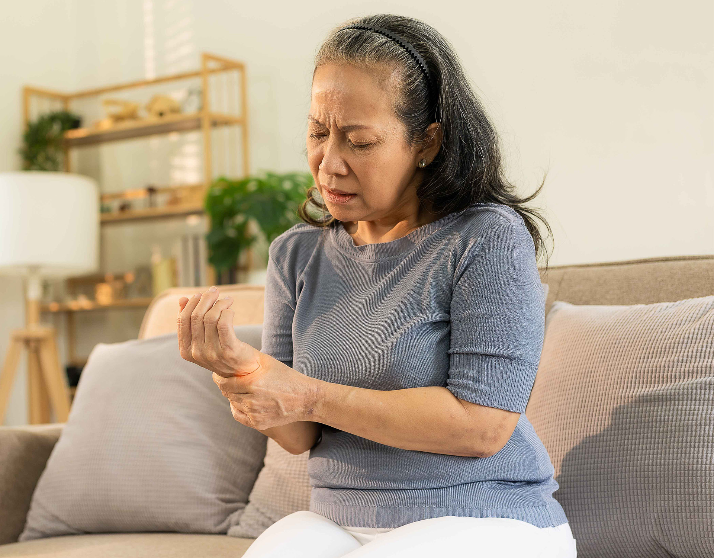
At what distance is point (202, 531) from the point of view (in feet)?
4.75

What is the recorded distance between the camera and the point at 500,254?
3.19 ft

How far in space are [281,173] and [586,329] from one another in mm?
2693

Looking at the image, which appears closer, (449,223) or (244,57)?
(449,223)

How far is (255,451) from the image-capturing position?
152 cm

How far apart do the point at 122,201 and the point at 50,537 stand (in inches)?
118

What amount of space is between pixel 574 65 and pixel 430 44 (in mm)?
1874

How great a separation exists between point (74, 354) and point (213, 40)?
2.02 m

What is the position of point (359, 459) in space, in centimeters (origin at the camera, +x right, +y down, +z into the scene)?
(0, 25, 100)

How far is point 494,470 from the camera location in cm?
95

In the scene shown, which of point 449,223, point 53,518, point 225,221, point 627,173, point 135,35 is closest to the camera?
point 449,223

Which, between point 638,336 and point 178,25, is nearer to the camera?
point 638,336

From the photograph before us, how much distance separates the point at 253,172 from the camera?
12.8 ft

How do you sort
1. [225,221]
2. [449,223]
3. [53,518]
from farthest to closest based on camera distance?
[225,221] → [53,518] → [449,223]

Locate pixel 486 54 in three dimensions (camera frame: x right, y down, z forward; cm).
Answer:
(52, -89, 294)

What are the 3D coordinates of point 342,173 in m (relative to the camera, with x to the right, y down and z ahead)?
(-0.02, -0.15, 1.02)

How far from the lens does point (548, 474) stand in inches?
40.1

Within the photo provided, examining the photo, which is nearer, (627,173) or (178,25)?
(627,173)

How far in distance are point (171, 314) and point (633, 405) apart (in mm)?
1152

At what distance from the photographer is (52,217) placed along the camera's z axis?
3.37 m

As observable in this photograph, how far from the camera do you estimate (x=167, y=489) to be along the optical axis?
57.1 inches

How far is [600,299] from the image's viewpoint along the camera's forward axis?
1.45 m

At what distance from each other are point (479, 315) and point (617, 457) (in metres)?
0.42
